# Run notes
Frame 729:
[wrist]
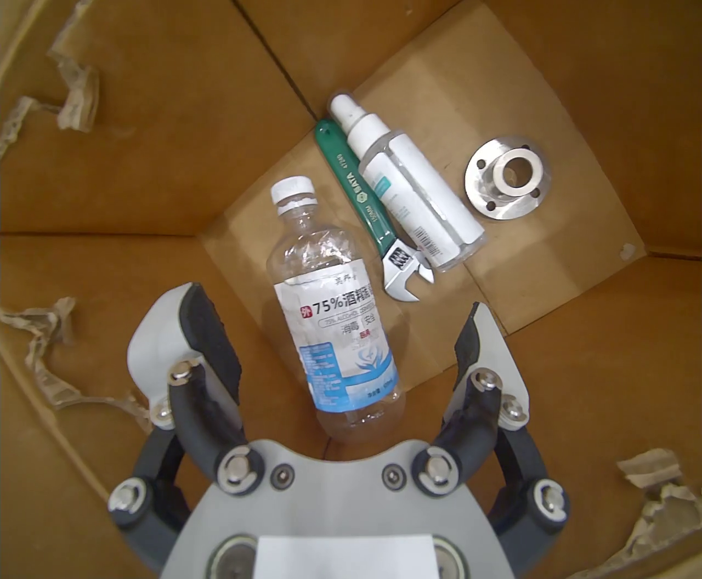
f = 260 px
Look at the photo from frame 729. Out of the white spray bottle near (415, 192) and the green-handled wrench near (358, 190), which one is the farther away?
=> green-handled wrench
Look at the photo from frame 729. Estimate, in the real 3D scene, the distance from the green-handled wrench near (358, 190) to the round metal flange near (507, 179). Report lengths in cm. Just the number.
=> 10.6
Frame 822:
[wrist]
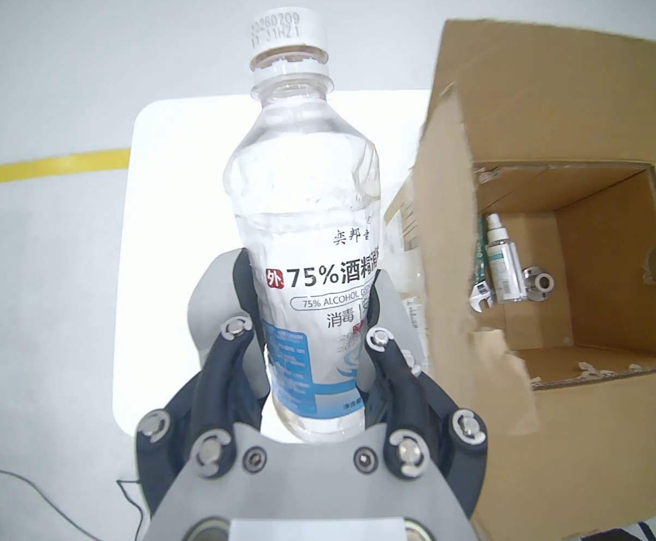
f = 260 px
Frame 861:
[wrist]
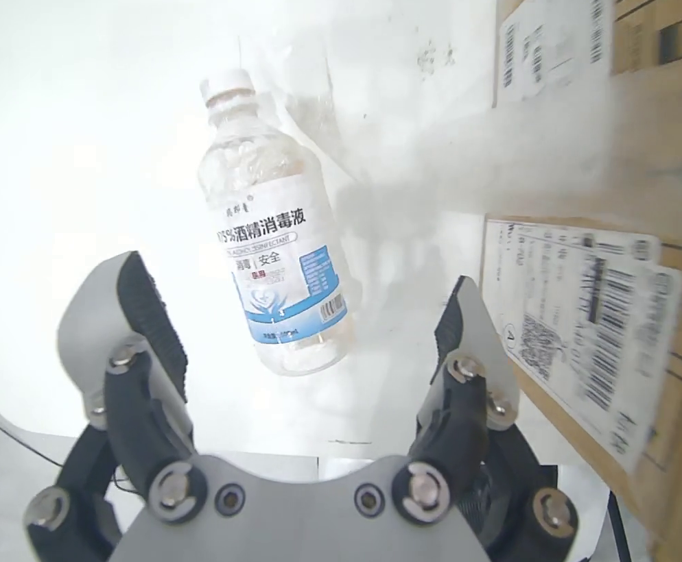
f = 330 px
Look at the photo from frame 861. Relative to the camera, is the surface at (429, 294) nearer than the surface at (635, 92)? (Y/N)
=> N
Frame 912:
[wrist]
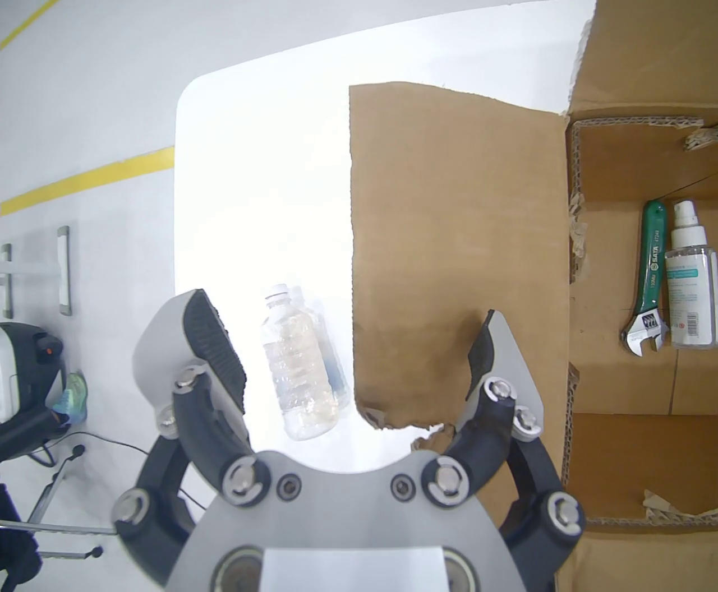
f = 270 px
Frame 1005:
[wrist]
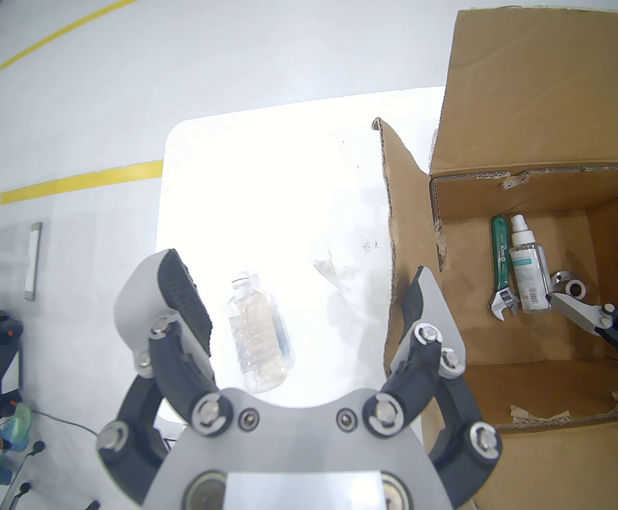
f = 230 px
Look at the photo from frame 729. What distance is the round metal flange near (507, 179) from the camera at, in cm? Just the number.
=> 18.2
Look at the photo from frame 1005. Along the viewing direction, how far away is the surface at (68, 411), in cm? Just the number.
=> 115.4
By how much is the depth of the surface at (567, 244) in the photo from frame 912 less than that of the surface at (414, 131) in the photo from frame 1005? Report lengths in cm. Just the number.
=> 25.5
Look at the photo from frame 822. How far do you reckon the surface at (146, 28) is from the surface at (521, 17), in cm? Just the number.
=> 189.1
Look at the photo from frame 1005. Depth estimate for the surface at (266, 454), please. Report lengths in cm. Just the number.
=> 5.0
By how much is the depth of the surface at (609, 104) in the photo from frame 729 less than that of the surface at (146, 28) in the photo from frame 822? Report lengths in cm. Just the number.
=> 103.4
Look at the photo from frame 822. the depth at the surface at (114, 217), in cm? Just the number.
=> 105.7
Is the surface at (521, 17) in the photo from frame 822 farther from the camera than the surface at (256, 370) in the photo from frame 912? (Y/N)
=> Y
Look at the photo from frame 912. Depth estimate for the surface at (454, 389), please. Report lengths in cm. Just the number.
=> 13.5
